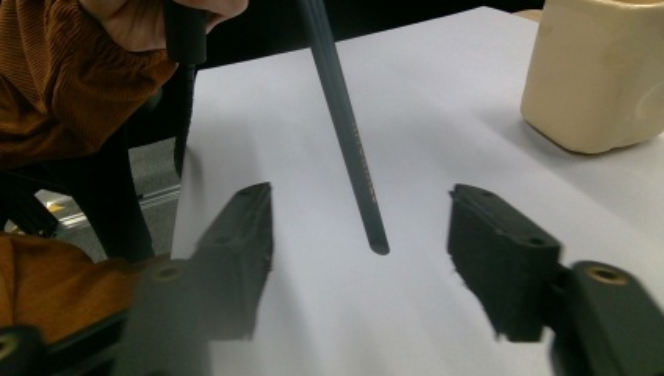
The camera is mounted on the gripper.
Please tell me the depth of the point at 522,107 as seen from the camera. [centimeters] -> 30.0
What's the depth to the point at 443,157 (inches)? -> 11.4
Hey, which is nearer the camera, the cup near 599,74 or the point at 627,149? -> cup near 599,74
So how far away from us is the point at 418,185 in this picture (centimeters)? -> 26.9
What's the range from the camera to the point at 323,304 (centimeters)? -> 20.3
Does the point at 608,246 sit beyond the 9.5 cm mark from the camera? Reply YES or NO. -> YES
